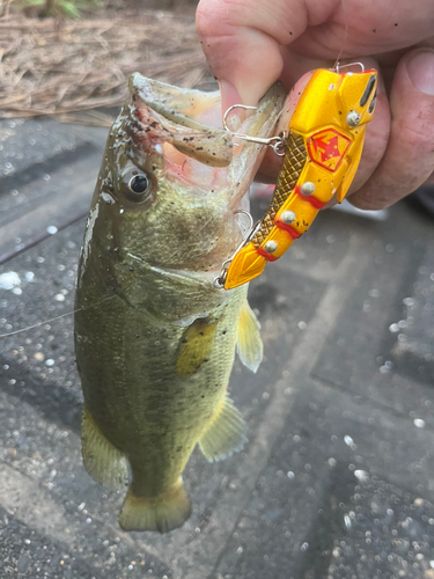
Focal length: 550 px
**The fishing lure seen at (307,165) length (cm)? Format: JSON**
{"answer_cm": 9.0}

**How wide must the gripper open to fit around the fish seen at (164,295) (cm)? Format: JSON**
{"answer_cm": 7.9}

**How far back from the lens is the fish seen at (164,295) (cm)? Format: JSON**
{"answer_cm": 24.1}

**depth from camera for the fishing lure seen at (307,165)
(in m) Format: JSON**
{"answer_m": 0.191}

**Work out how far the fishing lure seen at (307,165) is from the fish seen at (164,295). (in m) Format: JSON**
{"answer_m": 0.087}

